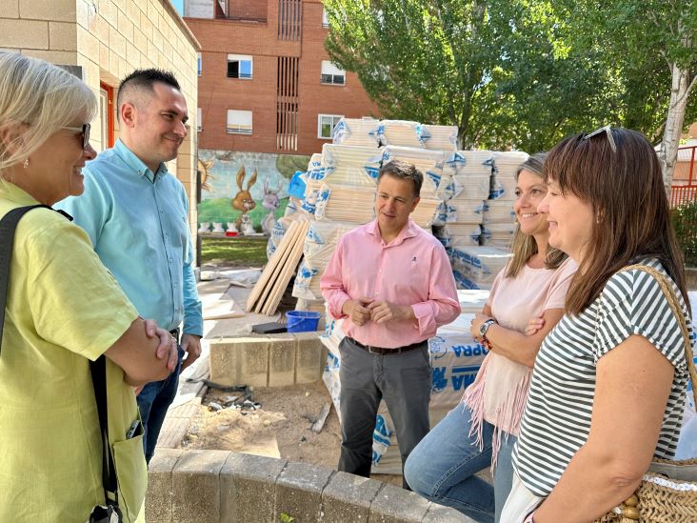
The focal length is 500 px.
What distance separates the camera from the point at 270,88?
26.0 metres

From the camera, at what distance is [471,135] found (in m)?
19.8

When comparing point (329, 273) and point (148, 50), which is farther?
point (148, 50)

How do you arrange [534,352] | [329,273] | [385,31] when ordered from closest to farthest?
[534,352] → [329,273] → [385,31]

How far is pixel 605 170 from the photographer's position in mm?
1306

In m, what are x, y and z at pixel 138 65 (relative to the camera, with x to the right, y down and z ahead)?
(-2.99, -2.79, 7.16)

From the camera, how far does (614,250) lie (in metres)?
1.29

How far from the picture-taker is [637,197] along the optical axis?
4.22 feet

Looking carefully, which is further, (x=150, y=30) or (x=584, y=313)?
(x=150, y=30)

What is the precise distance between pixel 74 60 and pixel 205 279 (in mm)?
7056

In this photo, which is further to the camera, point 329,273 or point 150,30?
point 150,30

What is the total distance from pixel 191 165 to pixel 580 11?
30.7ft

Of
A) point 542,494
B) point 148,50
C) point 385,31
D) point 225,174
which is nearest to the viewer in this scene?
point 542,494

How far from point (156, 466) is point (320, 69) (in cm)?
2573

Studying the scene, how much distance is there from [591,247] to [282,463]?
1.89m

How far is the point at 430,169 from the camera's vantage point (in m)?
6.37

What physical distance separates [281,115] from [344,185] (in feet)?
68.8

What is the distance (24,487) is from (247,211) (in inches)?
978

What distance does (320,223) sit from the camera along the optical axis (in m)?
6.61

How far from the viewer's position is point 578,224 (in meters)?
1.37

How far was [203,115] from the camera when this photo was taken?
25859 mm

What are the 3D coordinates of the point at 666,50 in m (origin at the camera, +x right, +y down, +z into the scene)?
(6.75, -4.50, 10.69)

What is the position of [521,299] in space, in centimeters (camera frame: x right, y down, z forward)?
(77, 17, 222)
